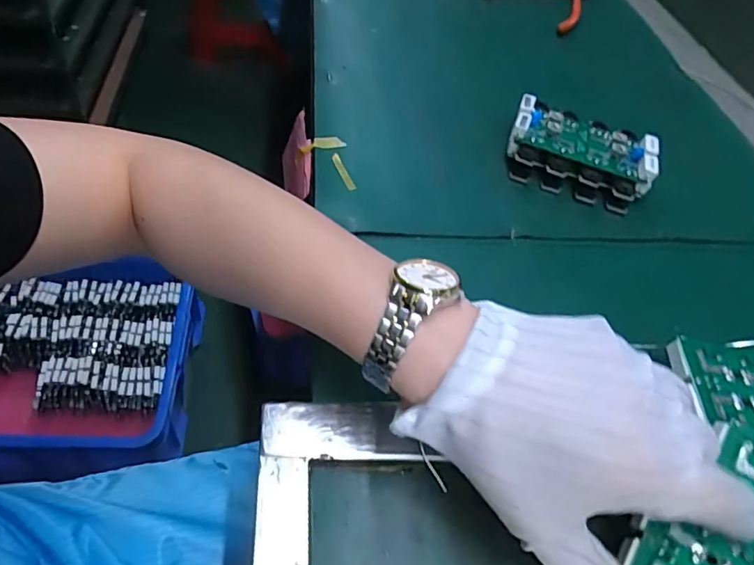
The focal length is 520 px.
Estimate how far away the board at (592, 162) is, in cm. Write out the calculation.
Endpoints: (509, 133), (654, 181)
Actual size ≈ 12.3 cm
Apparent size = √((654 - 509)² + (181 - 133)²) = 153 px
Distance = focal length × actual size / apparent size = 520 × 12.3 / 153 = 41.8 cm
